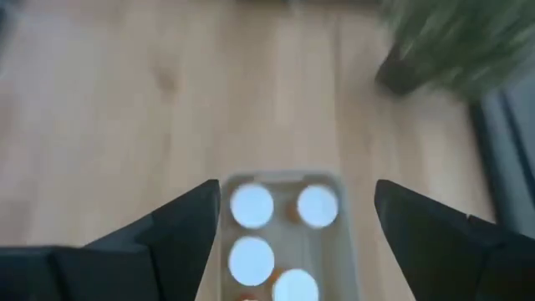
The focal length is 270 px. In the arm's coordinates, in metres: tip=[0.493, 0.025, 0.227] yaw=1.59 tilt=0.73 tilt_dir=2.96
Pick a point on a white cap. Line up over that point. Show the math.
White cap: pixel (252, 257)
Spot straight below the gripper: (249, 225)
Offset right in the image ≈ 0.003 m
Offset up in the image ≈ -0.029 m
Image right, in the arm's axes = (cos(yaw), sin(yaw)) = (cos(1.59), sin(1.59)) = (-0.019, 1.000)
Image up, in the arm's axes = (-sin(yaw), cos(yaw)) = (-1.000, -0.019)
Move = offset right * image right + offset up * image up = 0.003 * (-0.019, 1.000) + (-0.029) * (-1.000, -0.019) = (0.029, 0.004) m
New position = tip + move = (0.493, 0.025) + (0.029, 0.004) = (0.522, 0.029) m
Distance to move = sqrt(0.029^2 + 0.004^2) = 0.029 m
Lined up before moving (within 0.02 m)? 0.029 >= 0.02, so no
